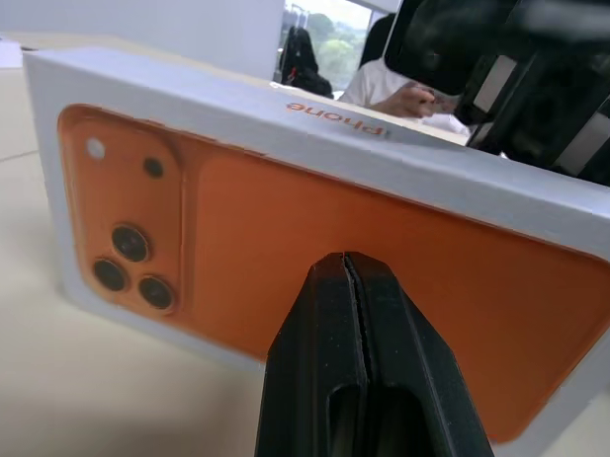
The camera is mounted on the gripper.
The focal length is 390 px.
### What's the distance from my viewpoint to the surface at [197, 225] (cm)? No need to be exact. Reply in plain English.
The estimated depth of the surface at [197, 225] from the camera is 11 cm.

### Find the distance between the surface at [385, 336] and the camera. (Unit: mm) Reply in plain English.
Relative to the camera, the surface at [385, 336] sits at a depth of 63 mm.

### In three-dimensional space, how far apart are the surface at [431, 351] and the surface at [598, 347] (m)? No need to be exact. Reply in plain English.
A straight line from the surface at [431, 351] to the surface at [598, 347] would be 0.06 m long.

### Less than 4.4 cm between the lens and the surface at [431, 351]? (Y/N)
N

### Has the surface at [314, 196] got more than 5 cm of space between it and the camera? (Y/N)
Y

